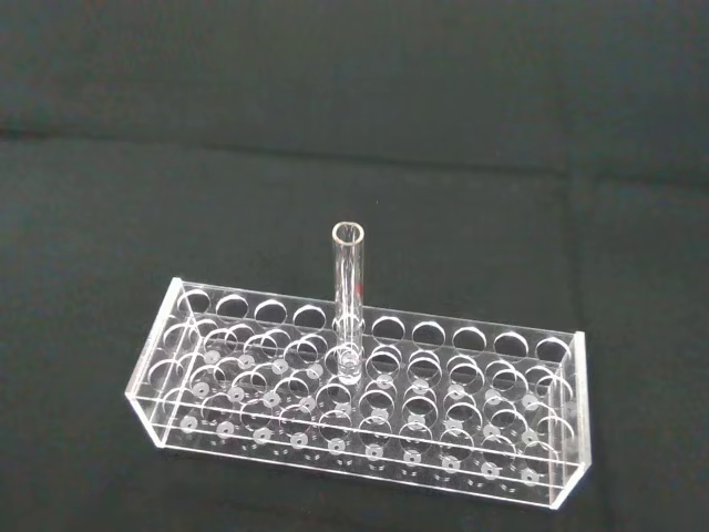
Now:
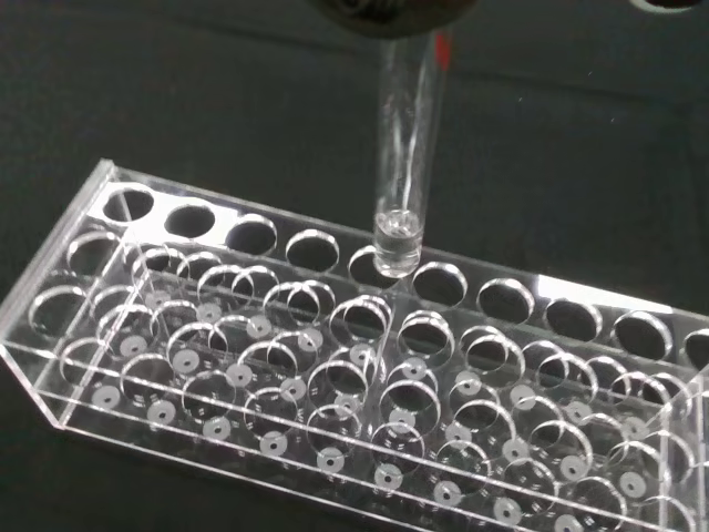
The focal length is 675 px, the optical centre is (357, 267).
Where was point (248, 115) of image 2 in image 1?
[253, 215]
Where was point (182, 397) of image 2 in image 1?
[240, 415]
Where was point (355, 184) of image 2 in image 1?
hidden
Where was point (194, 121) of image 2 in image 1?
[215, 224]
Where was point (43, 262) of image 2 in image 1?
[150, 346]
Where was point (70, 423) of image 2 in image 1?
[168, 442]
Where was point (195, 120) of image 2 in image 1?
[216, 223]
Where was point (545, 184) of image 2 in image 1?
[466, 240]
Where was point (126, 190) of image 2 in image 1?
[190, 294]
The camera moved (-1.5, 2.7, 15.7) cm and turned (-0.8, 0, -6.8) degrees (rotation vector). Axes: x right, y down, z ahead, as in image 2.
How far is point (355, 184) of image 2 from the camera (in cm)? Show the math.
Same point in image 1: hidden, so can't triangulate
Estimated depth ~ 36.3 cm
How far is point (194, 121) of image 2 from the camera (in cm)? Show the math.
Same point in image 1: (215, 224)
Lens distortion: small
With the camera's turn undone = (215, 224) rotated by (0.8, 0, 6.8) degrees = (221, 198)
Shift in y = 198 - 121 = 77 px
Pixels from centre = 198 - 267 = -69 px
Depth = (focal length * move down - pixels from centre * move ahead) / shift = (675 * 2.7 - (-69) * 15.7) / 77 = (1822.5 - (-1083.3)) / 77 = 2905.8 / 77 = 37.7 cm
